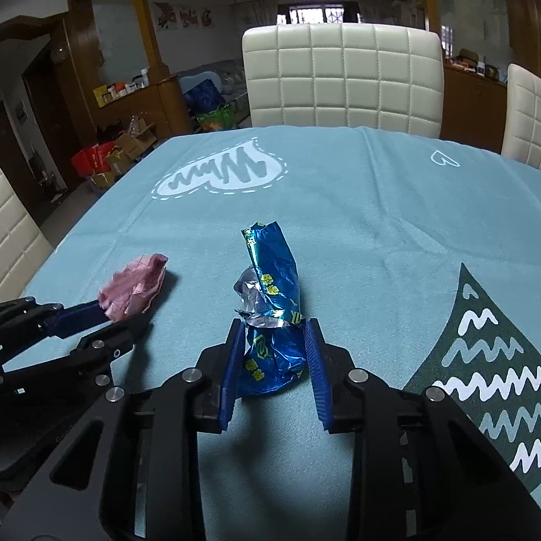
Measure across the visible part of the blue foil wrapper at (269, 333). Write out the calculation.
Physical size ≈ 8.2 cm
Endpoints: (266, 225), (272, 392)
Size in pixels = √((272 − 266)² + (392 − 225)²) = 167 px
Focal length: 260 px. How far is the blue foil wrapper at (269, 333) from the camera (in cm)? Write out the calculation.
Distance from the camera = focal length × physical size / size in pixels = 260 × 8.2 / 167 = 12.8 cm
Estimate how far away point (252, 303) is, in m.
0.126
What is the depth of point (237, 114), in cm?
256.2
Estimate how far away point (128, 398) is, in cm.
6.2
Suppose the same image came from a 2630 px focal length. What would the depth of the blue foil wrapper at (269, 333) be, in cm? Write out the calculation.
Distance from the camera = focal length × physical size / size in pixels = 2630 × 8.2 / 167 = 129.1 cm
